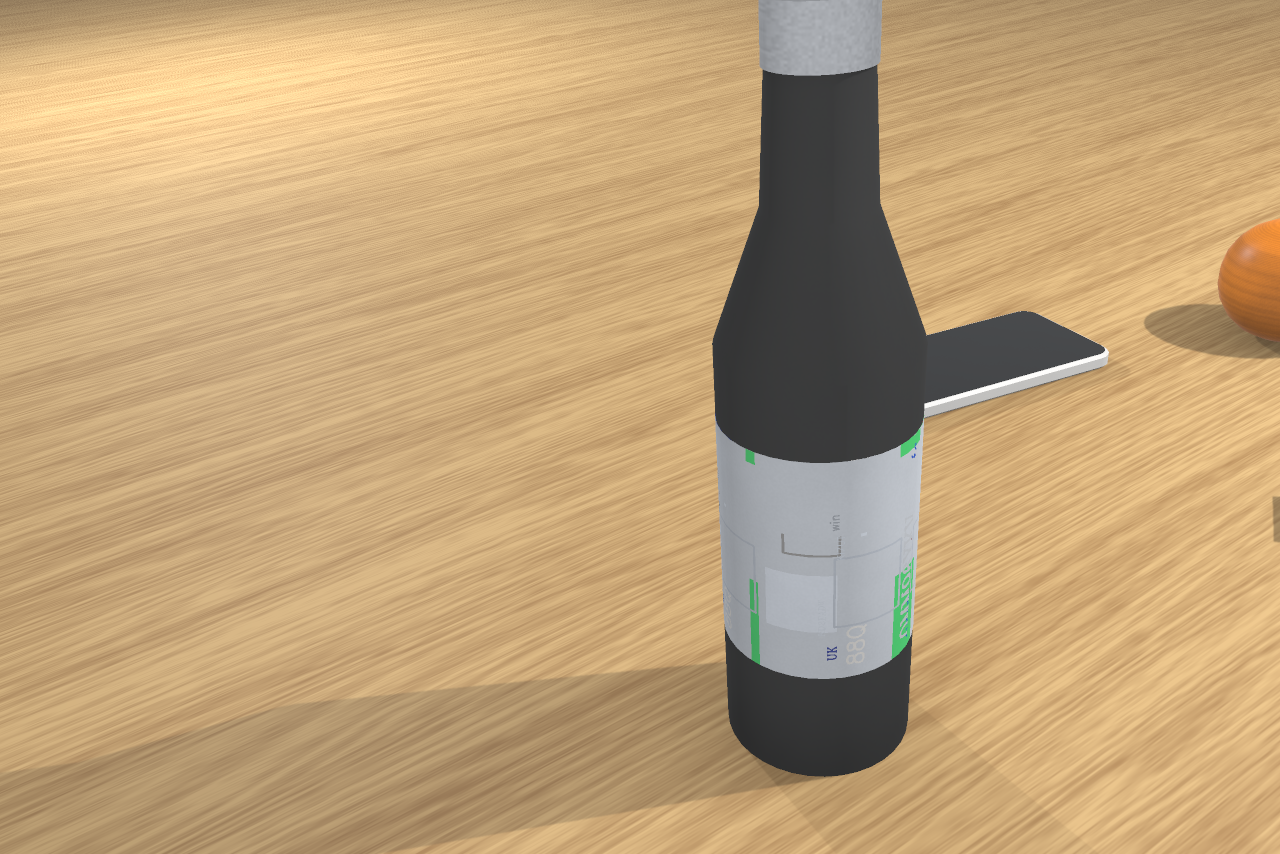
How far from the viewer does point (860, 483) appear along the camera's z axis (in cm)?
31.5

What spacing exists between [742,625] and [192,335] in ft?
1.643

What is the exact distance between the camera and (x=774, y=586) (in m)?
0.336

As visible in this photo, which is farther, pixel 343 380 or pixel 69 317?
pixel 69 317

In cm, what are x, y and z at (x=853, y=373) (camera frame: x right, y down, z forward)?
(5.5, -1.4, 30.0)

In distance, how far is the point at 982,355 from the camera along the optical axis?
605mm

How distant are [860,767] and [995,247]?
48.7 centimetres

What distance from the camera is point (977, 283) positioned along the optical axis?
2.336 feet

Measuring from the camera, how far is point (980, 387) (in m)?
0.573

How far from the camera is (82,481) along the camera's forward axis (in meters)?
0.570

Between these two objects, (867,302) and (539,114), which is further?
(539,114)

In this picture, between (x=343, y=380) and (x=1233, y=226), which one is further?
(x=1233, y=226)

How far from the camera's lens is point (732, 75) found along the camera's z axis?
129.0cm

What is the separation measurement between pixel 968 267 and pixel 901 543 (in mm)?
445

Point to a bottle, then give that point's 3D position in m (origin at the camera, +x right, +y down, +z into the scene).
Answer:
[819,414], at (0.047, -0.003, 0.304)

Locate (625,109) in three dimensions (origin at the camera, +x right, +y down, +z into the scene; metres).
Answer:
(-0.015, -0.325, 1.182)

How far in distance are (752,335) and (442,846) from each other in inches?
7.17

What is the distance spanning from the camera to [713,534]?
49.0 cm
